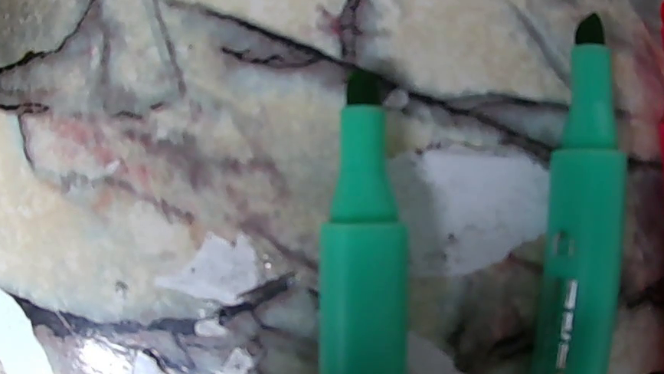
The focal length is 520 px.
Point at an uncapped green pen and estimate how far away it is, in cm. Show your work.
Location: (364, 303)
Edge pixels: (318, 312), (407, 312)
Apparent size = 407 − 318 = 89 px
Actual size ≈ 1.4 cm
Depth = focal length × actual size ÷ apparent size = 520 × 1.4 ÷ 89 = 8.2 cm
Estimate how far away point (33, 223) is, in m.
0.10
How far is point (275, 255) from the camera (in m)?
0.10
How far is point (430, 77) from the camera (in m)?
0.10
